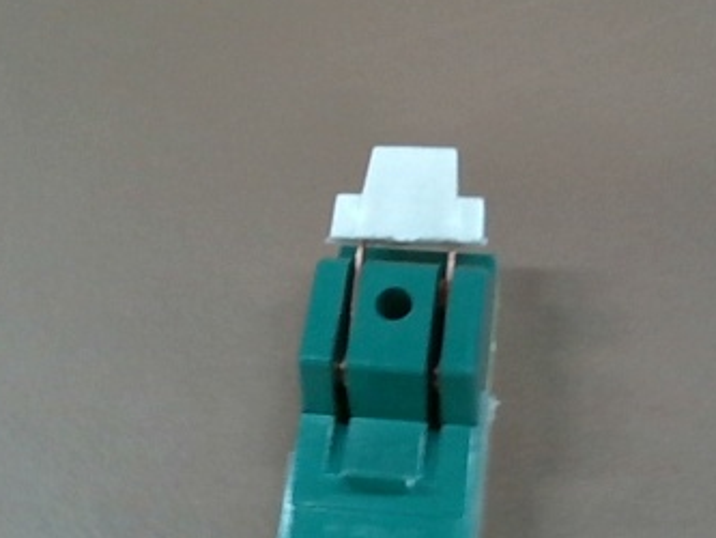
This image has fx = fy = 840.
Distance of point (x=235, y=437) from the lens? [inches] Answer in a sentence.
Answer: The camera sees point (x=235, y=437) at a depth of 9 in.
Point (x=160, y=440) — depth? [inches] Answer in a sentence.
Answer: The estimated depth of point (x=160, y=440) from the camera is 9 in.
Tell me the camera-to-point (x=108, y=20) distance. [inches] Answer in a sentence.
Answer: Point (x=108, y=20) has a depth from the camera of 13 in.
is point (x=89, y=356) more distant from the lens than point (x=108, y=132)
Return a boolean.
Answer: False
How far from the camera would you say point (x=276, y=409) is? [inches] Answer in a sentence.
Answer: The z-distance from the camera to point (x=276, y=409) is 9 in.
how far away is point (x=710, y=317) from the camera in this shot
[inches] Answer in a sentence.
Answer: Along the camera's viewing axis, point (x=710, y=317) is 9 in out.
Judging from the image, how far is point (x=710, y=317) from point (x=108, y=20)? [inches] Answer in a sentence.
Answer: The estimated distance from point (x=108, y=20) to point (x=710, y=317) is 9 in.
